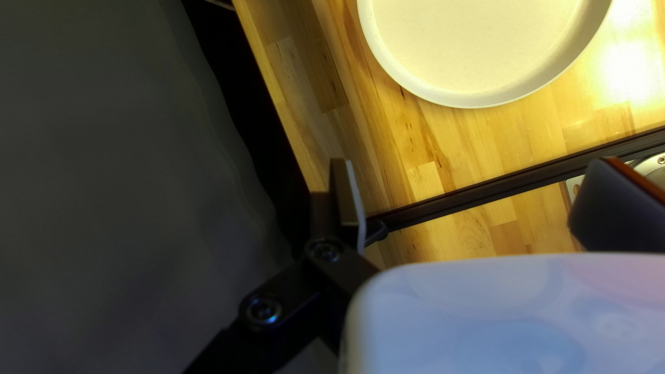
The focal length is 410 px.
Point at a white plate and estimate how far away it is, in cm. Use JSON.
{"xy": [470, 98], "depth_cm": 44.8}
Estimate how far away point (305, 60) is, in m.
0.47
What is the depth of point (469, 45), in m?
0.44
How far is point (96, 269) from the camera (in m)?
0.36
